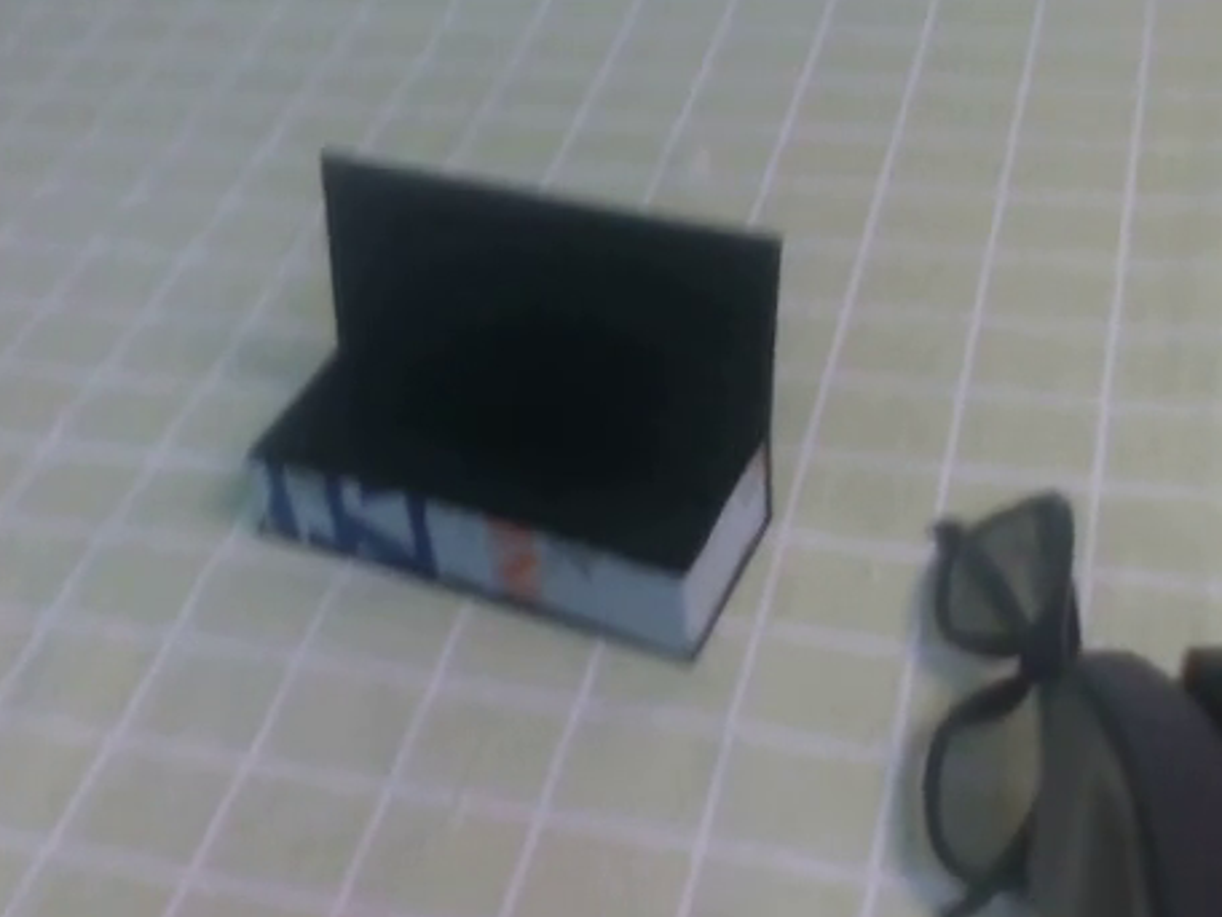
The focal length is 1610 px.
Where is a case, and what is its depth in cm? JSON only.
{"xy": [537, 384], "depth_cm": 52.8}
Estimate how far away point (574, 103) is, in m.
0.715
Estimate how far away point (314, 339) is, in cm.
61.5
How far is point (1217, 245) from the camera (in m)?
0.605
